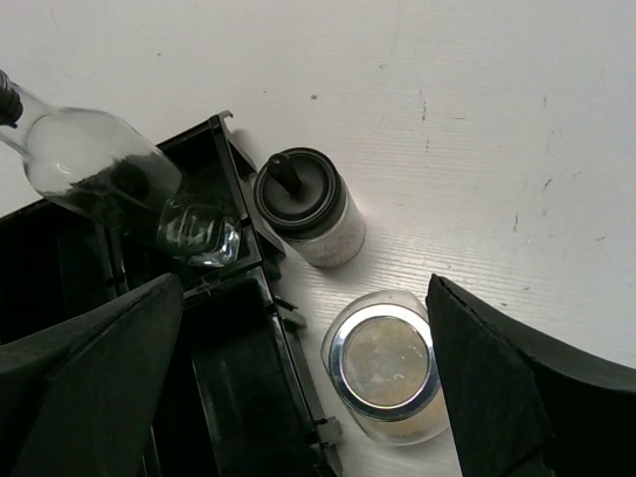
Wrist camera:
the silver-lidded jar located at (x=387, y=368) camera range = 270mm.
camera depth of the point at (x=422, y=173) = 412mm.
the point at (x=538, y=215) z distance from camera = 376mm.
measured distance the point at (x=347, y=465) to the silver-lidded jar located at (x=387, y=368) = 133mm.
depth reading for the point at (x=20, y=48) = 600mm.
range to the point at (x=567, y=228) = 367mm.
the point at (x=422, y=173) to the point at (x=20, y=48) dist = 556mm.
